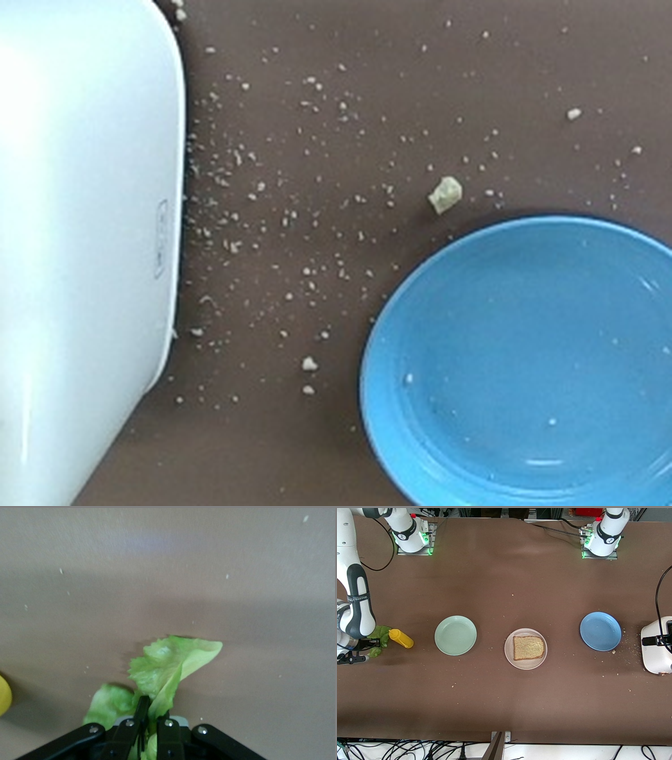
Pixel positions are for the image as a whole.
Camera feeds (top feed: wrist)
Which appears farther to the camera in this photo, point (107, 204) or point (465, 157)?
point (465, 157)

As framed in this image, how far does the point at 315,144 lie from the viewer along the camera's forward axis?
438 millimetres

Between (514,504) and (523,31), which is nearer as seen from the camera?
(523,31)

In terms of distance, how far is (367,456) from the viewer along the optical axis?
507 millimetres

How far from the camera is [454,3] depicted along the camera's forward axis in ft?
1.322

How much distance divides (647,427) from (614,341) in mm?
57

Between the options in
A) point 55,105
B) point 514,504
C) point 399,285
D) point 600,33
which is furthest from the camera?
point 514,504

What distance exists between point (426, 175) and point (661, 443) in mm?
198

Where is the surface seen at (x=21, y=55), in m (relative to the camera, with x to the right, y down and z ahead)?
(-0.102, -0.065, 0.299)

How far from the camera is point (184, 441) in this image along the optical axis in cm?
51.7

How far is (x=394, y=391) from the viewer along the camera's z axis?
0.477 meters

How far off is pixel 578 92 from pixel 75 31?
225 millimetres

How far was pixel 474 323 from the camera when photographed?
0.459 metres

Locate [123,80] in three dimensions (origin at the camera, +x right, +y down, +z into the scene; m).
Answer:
(-0.083, -0.068, 0.357)

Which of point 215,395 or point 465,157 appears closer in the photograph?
point 465,157

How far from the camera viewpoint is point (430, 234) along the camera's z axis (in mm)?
449

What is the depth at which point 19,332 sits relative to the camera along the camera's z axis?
1.025 feet

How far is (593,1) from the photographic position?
393 millimetres

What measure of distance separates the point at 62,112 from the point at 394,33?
16.8 cm

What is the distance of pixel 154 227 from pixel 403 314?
130mm

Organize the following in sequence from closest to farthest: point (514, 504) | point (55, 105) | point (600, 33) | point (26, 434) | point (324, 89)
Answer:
point (55, 105), point (26, 434), point (600, 33), point (324, 89), point (514, 504)

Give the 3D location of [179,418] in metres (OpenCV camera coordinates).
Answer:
(-0.085, 0.092, 0.511)

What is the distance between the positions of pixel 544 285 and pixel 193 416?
210mm
